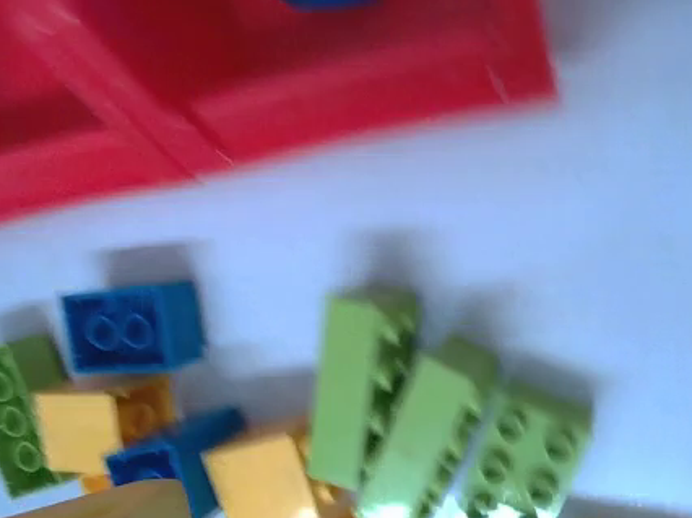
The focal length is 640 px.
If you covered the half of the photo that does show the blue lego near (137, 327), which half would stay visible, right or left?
right
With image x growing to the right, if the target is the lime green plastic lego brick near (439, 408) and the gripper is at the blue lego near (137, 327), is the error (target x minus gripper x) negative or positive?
positive
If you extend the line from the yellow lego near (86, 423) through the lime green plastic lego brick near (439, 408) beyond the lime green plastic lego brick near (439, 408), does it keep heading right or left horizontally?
right
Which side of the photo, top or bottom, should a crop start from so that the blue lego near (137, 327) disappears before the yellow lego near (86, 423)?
top
